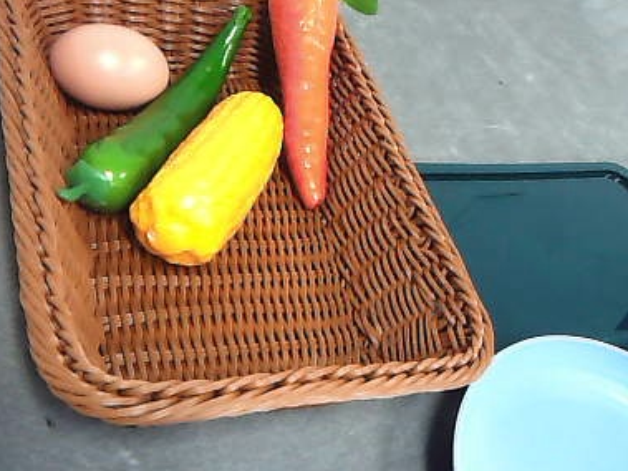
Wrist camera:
If you index the photo as a matrix with rows counted from the top, does the corn sit in a later row than the peach-coloured egg at (110,67)? Answer: yes
After flipping this image so top swaps with bottom, is the plate at (599,456) on the left or right? Answer: right
